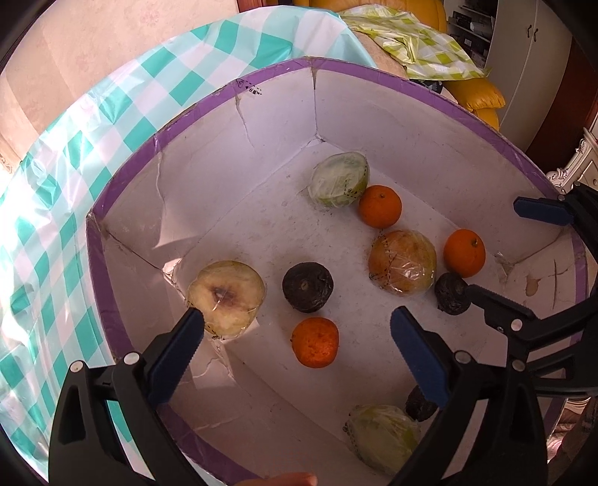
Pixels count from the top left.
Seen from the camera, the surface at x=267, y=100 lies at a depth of 7 in.
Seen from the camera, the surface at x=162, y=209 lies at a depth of 7 in.
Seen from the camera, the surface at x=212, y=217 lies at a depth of 9 in.
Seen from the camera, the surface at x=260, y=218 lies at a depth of 9 in.
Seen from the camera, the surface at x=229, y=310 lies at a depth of 6 in.
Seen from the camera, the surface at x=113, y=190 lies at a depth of 5 in.
